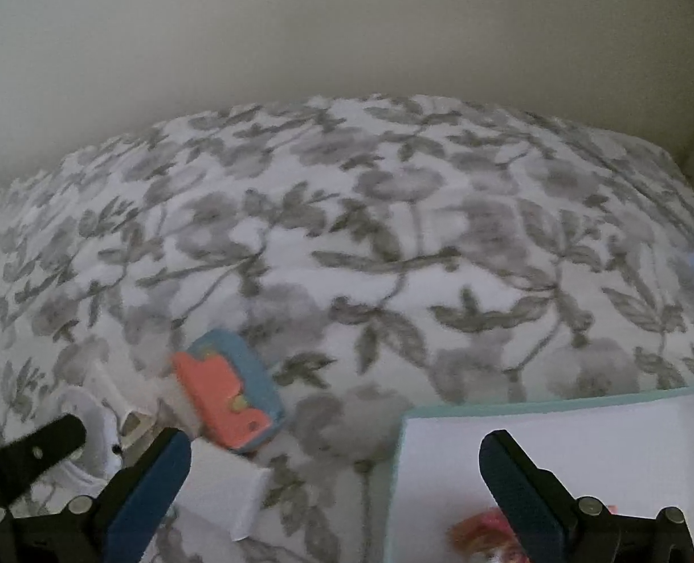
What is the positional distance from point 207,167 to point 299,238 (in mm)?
147

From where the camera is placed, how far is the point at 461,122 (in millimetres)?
322

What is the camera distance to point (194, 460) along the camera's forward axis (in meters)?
0.149

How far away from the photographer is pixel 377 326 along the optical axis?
0.209 meters

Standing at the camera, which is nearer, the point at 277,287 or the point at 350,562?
the point at 350,562

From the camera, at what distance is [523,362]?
0.191m

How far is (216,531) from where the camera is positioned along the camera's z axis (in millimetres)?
149

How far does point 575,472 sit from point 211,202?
1.090ft

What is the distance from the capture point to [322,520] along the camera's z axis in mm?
152

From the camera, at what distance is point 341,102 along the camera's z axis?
35.5cm

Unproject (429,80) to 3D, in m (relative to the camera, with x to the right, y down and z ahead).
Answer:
(0.102, -0.248, 0.370)

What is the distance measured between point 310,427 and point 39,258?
369 mm

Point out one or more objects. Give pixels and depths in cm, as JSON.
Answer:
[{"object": "bed", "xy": [383, 246], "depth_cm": 23.7}, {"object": "teal-rimmed white tray", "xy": [570, 407], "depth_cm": 15.0}, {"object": "orange-and-blue block", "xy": [228, 397], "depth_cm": 17.3}]

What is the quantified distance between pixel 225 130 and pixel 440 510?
0.396 m

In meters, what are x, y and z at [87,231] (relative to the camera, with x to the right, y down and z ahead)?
(-0.270, -0.063, 0.294)

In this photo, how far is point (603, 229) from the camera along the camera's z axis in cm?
23.8

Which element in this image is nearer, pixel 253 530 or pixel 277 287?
pixel 253 530

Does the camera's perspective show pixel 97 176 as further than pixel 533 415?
Yes
